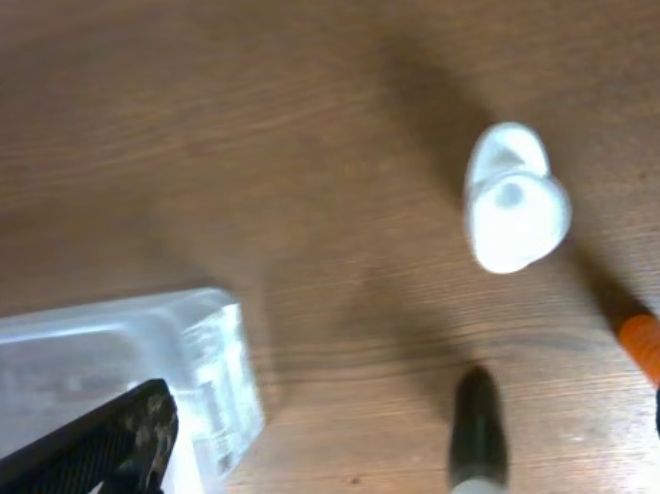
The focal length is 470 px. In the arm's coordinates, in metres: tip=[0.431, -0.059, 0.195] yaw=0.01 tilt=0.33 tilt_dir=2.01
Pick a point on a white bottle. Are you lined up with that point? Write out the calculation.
White bottle: pixel (517, 202)
Going straight down, the gripper lands at: (444, 252)
Error right in the image ≈ 0.029 m
Error up in the image ≈ 0.039 m
Image right, in the arm's axes = (cos(yaw), sin(yaw)) = (cos(0.01), sin(0.01)) = (1.000, 0.010)
Image up, in the arm's axes = (-sin(yaw), cos(yaw)) = (-0.010, 1.000)
Move = error right × image right + error up × image up = 0.029 × (1.000, 0.010) + 0.039 × (-0.010, 1.000) = (0.029, 0.039) m
Target = tip + move = (0.431, -0.059) + (0.029, 0.039) = (0.460, -0.020) m
Distance to move = √(0.029² + 0.039²) = 0.049 m
Lined up (within 0.02 m)? 0.049 ≥ 0.02, so no
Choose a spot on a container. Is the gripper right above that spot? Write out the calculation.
Container: pixel (37, 366)
Going straight down, the gripper lands at: (444, 252)
Error right in the image ≈ -0.310 m
Error up in the image ≈ -0.101 m
Image right, in the arm's axes = (cos(yaw), sin(yaw)) = (cos(0.01), sin(0.01)) = (1.000, 0.010)
Image up, in the arm's axes = (-sin(yaw), cos(yaw)) = (-0.010, 1.000)
Move = error right × image right + error up × image up = -0.310 × (1.000, 0.010) + (-0.101) × (-0.010, 1.000) = (-0.309, -0.104) m
Target = tip + move = (0.431, -0.059) + (-0.309, -0.104) = (0.122, -0.163) m
Distance to move = √((-0.309)² + (-0.104)²) = 0.326 m
Lined up (within 0.02 m)? 0.326 ≥ 0.02, so no
